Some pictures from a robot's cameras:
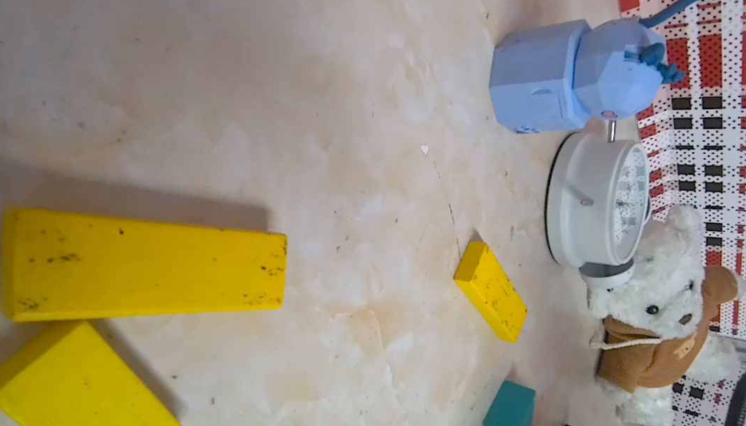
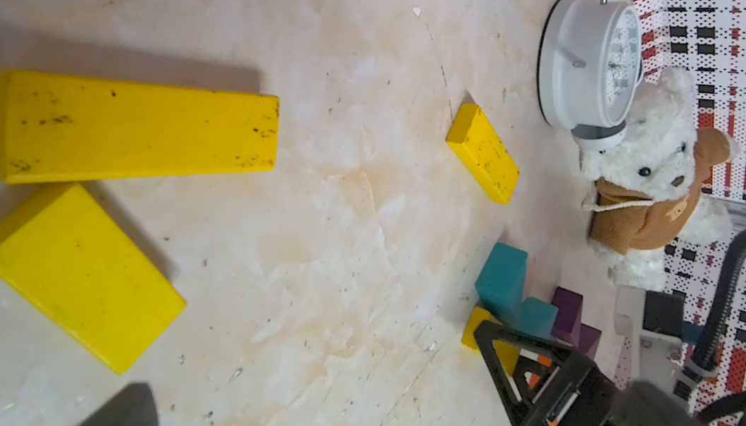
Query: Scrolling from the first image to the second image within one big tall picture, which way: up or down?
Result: down
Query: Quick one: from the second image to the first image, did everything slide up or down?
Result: down
